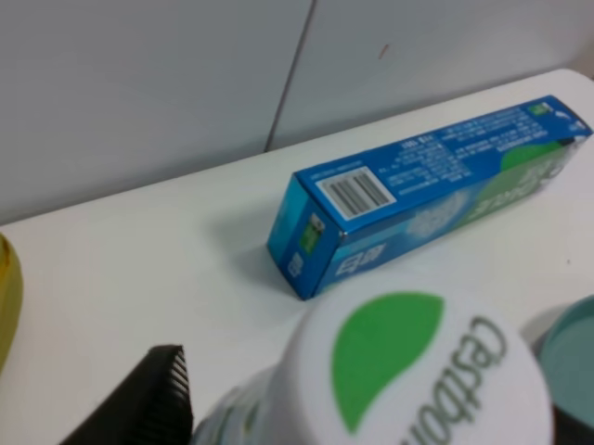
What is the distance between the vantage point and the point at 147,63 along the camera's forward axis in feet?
0.78

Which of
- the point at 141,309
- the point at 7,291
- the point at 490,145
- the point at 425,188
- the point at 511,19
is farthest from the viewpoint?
the point at 511,19

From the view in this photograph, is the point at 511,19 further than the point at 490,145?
Yes

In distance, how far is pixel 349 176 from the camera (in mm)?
262

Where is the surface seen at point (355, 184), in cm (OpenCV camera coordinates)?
(2.5, -1.9, 26.0)

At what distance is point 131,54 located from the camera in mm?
228

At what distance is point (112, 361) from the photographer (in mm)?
232

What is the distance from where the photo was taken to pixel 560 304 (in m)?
0.33

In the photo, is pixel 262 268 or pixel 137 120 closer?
pixel 137 120

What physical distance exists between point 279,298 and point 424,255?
9.7 centimetres

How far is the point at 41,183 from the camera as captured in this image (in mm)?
256

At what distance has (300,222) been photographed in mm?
259

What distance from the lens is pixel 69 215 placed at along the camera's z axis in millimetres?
268

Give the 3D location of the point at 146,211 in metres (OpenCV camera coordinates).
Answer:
(-0.078, -0.007, 0.284)

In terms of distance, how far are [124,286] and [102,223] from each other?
3.6cm

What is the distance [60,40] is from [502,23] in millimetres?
306

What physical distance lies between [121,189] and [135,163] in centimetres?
1.8

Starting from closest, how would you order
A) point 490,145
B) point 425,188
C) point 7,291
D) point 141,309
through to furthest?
point 7,291, point 141,309, point 425,188, point 490,145

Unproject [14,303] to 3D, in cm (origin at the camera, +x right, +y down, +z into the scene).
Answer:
(-11.4, 3.1, 22.4)

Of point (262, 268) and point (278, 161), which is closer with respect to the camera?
point (262, 268)

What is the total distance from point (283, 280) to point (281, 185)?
65 millimetres

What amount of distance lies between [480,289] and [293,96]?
152 millimetres

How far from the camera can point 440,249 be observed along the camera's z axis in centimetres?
33.1
